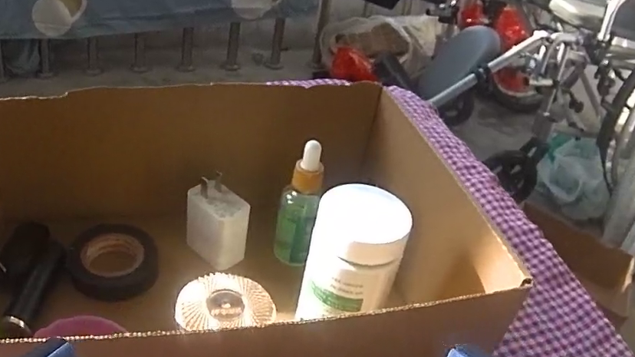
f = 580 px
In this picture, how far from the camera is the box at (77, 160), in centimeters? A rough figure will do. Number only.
40
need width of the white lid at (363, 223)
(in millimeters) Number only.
50
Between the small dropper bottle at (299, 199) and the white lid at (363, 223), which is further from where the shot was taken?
small dropper bottle
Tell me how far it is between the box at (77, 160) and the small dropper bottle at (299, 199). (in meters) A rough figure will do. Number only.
0.16
